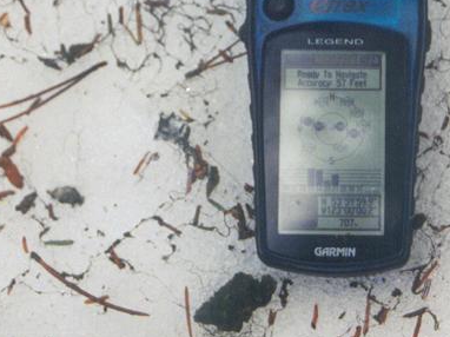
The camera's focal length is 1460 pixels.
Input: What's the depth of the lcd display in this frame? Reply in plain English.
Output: 43 cm from the camera.
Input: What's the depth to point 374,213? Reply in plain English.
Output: Depth: 43 cm.
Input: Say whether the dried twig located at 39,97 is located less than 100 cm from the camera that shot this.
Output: yep
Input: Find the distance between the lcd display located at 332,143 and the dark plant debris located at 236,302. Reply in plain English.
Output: It's about 6 cm.
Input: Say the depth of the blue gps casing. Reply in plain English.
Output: Roughly 43 cm from the viewpoint.
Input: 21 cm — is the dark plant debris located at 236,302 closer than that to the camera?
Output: nope
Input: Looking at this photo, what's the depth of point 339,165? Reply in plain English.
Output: 43 cm from the camera.
